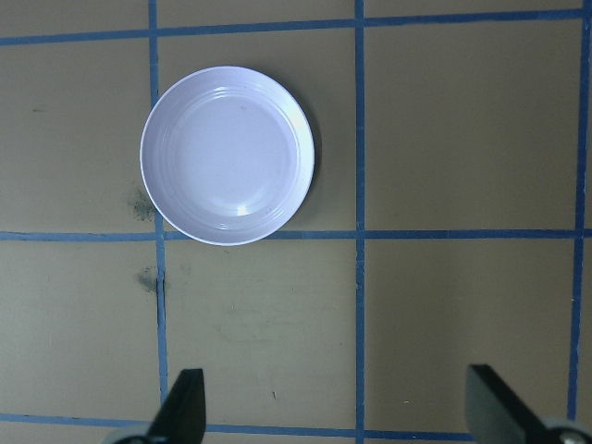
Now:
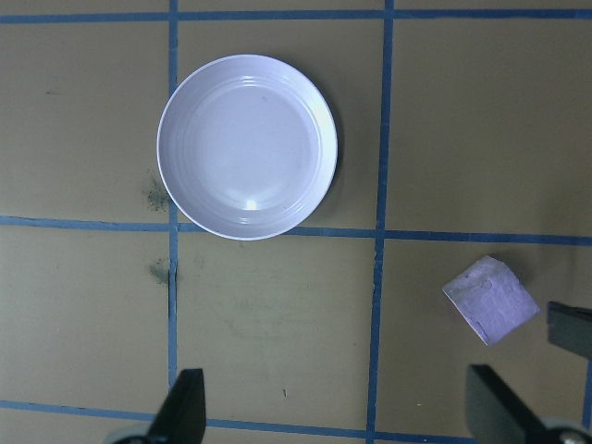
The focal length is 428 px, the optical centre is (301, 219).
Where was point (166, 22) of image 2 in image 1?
[147, 39]
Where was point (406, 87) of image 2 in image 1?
[379, 91]
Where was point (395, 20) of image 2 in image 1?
[365, 28]
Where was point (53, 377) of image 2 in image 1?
[47, 389]
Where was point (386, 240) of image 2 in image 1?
[366, 241]
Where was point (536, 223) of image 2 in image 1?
[512, 218]
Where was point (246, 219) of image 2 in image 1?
[229, 225]
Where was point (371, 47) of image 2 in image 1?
[343, 54]
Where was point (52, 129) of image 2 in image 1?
[40, 146]
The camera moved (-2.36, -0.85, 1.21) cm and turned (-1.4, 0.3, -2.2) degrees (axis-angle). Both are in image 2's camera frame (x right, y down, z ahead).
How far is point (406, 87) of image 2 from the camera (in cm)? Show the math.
Same point in image 1: (379, 91)
Lens distortion: small
Without the rotation = (379, 91) rotated by (1.4, -0.3, 2.2) degrees = (382, 83)
Parallax in x = 382 - 406 = -24 px
Pixels from centre = 382 - 301 = 81 px
Depth = (focal length * move right - pixels from centre * move ahead) / parallax = (428 * (-2.36) - 81 * 1.21) / (-24) = (-1010.08 - 98.01) / (-24) = -1108.09 / (-24) = 46.2 cm
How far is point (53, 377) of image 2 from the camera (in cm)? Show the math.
Same point in image 1: (47, 389)
Lens distortion: small
Without the rotation = (47, 389) rotated by (1.4, -0.3, 2.2) degrees = (40, 368)
Parallax in x = 40 - 53 = -13 px
Pixels from centre = 40 - 301 = -261 px
Depth = (focal length * move right - pixels from centre * move ahead) / parallax = (428 * (-2.36) - (-261) * 1.21) / (-13) = (-1010.08 - (-315.81)) / (-13) = -694.27 / (-13) = 53.4 cm
